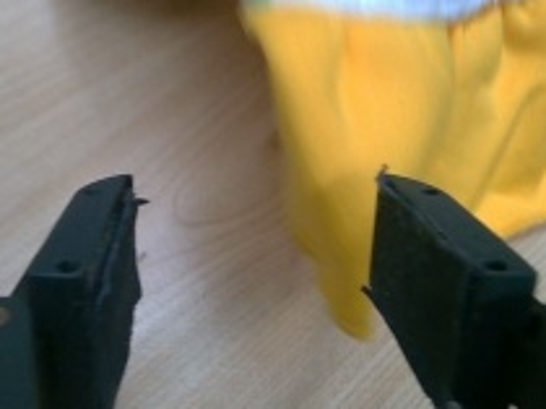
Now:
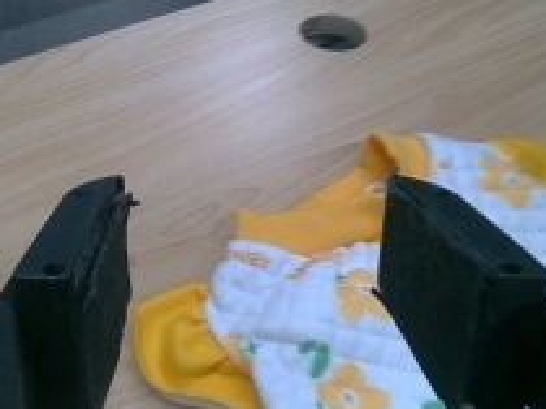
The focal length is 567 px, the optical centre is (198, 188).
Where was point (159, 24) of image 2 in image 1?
out of view
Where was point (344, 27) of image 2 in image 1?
out of view
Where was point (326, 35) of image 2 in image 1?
out of view
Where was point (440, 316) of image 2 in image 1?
on the gripper
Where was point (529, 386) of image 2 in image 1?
on the gripper
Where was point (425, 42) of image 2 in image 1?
out of view
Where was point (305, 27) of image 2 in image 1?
out of view
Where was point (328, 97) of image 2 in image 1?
out of view
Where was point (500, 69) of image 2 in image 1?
out of view
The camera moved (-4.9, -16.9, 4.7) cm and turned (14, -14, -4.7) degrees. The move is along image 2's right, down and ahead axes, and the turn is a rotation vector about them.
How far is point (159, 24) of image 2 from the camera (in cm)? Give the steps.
Same point in image 1: out of view, so can't triangulate
Depth by eye ≈ 42.5 cm
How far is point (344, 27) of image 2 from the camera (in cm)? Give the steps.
Same point in image 1: out of view, so can't triangulate
Depth by eye ≈ 42.1 cm
